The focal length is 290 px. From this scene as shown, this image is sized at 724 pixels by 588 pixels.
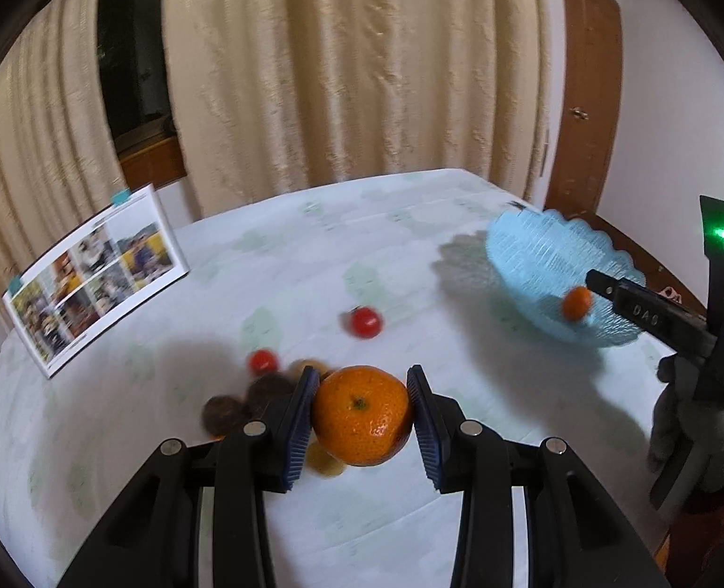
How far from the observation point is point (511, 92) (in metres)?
0.683

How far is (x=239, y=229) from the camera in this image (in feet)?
1.388

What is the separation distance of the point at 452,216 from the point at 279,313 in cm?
30.2

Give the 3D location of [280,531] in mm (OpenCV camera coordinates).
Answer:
(-54, 157, 138)

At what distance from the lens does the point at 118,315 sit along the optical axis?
0.288 metres

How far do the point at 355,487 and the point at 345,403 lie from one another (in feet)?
0.386

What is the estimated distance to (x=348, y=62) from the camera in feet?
1.808

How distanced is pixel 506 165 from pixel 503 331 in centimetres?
85.1

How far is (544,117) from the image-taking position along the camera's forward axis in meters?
0.732

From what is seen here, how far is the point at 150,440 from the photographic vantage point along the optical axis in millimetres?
179

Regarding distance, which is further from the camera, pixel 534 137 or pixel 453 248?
pixel 534 137

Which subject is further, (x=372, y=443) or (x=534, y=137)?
(x=534, y=137)

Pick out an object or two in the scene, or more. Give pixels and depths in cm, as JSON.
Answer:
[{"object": "bench", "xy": [413, 516], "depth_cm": 14.7}, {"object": "large orange", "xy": [362, 416], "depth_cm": 8.9}]

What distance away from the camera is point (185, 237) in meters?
0.396

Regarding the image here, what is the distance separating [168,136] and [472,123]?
87.0 cm

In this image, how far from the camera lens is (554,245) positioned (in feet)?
1.058

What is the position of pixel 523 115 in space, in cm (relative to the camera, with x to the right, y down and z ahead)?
(54.5, -60.5, 72.8)

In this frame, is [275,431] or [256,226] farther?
[256,226]
